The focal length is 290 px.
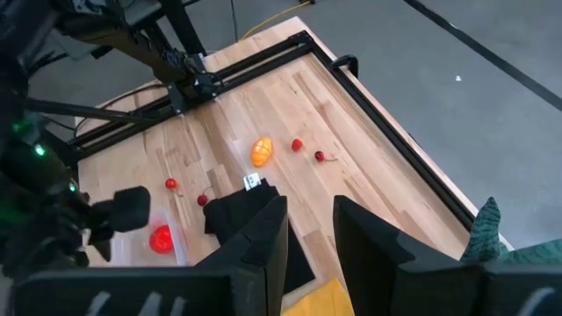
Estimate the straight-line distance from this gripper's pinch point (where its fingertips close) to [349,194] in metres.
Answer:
0.50

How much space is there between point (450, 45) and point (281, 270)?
227.9 centimetres

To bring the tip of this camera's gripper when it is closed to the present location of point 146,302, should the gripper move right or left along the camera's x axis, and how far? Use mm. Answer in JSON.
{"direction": "left", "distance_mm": 29}

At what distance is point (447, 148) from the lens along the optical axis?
153.2cm

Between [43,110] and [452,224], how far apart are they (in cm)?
88.2

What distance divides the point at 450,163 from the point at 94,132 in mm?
1564

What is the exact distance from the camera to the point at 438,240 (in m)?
0.52

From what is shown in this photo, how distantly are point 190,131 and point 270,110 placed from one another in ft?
0.72

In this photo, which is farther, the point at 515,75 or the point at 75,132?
the point at 515,75

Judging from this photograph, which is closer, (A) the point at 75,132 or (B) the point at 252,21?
(A) the point at 75,132

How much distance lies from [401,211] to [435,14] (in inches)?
82.88

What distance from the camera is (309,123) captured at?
0.70 m

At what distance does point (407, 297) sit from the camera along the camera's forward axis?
2.14 inches

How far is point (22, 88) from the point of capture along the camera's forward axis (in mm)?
243

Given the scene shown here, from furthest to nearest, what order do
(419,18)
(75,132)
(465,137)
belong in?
(419,18) > (465,137) > (75,132)

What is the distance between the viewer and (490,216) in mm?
339

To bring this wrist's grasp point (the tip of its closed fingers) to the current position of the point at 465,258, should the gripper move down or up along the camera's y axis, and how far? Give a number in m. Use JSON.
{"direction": "down", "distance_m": 0.106}

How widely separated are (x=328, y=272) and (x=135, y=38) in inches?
22.39

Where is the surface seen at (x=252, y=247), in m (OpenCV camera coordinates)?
(-0.008, 0.021, 0.066)

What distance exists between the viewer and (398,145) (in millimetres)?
622

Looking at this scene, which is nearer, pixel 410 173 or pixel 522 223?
pixel 410 173

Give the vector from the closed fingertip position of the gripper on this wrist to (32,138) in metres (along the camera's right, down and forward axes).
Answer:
(-0.227, -0.036, 0.131)

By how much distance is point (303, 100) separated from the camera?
744 mm

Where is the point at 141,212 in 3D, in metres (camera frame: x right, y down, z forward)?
(-0.170, 0.063, 0.334)

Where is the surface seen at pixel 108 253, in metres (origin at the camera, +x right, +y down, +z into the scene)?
(-0.240, 0.127, 0.381)

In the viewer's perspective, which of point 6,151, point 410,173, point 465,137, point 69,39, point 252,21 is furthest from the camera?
point 252,21

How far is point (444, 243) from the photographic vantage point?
516 mm
